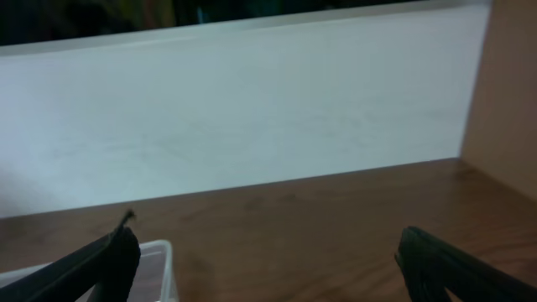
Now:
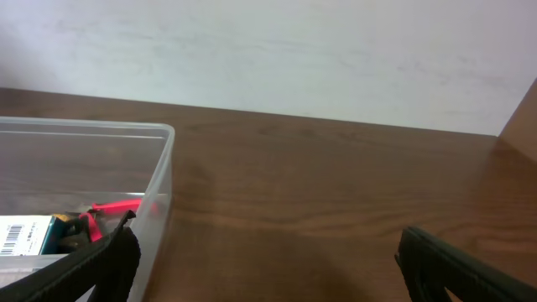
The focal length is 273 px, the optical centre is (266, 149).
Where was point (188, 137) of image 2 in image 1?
[183, 230]
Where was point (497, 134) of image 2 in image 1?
[457, 155]
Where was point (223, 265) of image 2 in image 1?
out of view
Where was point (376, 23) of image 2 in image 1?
[324, 92]
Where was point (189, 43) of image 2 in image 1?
[169, 143]
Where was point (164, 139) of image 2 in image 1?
[163, 254]
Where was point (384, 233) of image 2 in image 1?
[372, 288]
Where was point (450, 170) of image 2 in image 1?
[422, 205]
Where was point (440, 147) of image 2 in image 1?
[410, 182]
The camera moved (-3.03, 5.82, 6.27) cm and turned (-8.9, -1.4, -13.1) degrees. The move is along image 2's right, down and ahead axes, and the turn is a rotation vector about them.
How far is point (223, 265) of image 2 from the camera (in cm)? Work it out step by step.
In image 1: out of view, so can't triangulate
Depth by eye ≈ 27.7 cm
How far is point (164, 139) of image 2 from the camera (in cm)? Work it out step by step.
In image 1: (163, 254)
Lens distortion: small
Without the rotation = (163, 254) rotated by (8.9, 1.4, 13.1) degrees = (159, 184)
Parallax in y = 184 − 139 = 45 px
Pixels from centre = 184 − 149 = 35 px
Depth = (focal length × move down − pixels from centre × move ahead) ÷ parallax = (273 × 5.82 − 35 × 6.27) ÷ 45 = (1588.86 − 219.45) ÷ 45 = 1369.41 ÷ 45 = 30.4 cm
